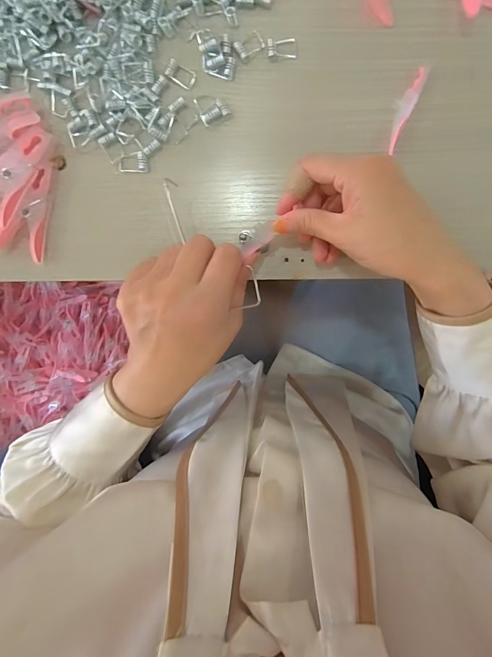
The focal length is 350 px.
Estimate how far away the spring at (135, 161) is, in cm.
28.1
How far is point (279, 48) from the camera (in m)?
0.278
